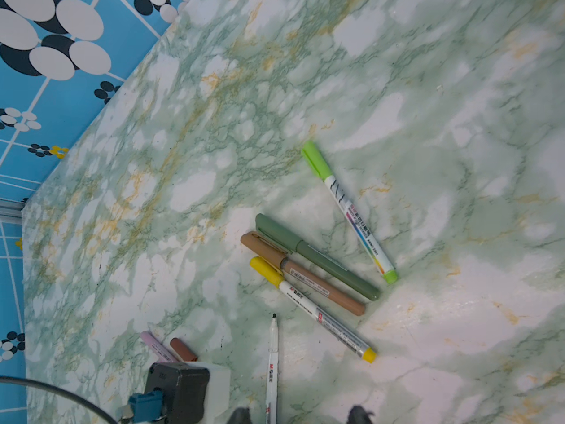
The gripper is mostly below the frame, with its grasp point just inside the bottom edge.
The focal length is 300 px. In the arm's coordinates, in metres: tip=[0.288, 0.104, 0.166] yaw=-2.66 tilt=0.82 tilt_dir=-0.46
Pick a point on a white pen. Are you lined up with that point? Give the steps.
White pen: pixel (273, 327)
Going straight down, the gripper lands at: (404, 353)
Gap right in the image ≈ -0.116 m
Gap up in the image ≈ 0.015 m
Image right, in the arm's axes = (cos(yaw), sin(yaw)) = (cos(-2.66), sin(-2.66)) = (-0.886, -0.463)
Image up, in the arm's axes = (-sin(yaw), cos(yaw)) = (0.463, -0.886)
Move = gap right × image right + gap up × image up = -0.116 × (-0.886, -0.463) + 0.015 × (0.463, -0.886) = (0.110, 0.040) m
Target = tip + move = (0.288, 0.104) + (0.110, 0.040) = (0.398, 0.144) m
Length of the move = √(0.110² + 0.040²) = 0.117 m
Lined up (within 0.02 m)? 0.117 ≥ 0.02, so no
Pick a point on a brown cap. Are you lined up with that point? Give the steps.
Brown cap: pixel (255, 243)
Going straight down, the gripper lands at: (404, 353)
Gap right in the image ≈ -0.131 m
Gap up in the image ≈ 0.090 m
Image right, in the arm's axes = (cos(yaw), sin(yaw)) = (cos(-2.66), sin(-2.66)) = (-0.886, -0.463)
Image up, in the arm's axes = (-sin(yaw), cos(yaw)) = (0.463, -0.886)
Move = gap right × image right + gap up × image up = -0.131 × (-0.886, -0.463) + 0.090 × (0.463, -0.886) = (0.158, -0.019) m
Target = tip + move = (0.288, 0.104) + (0.158, -0.019) = (0.446, 0.085) m
Length of the move = √(0.158² + (-0.019)²) = 0.159 m
Lined up (within 0.02 m)? 0.159 ≥ 0.02, so no
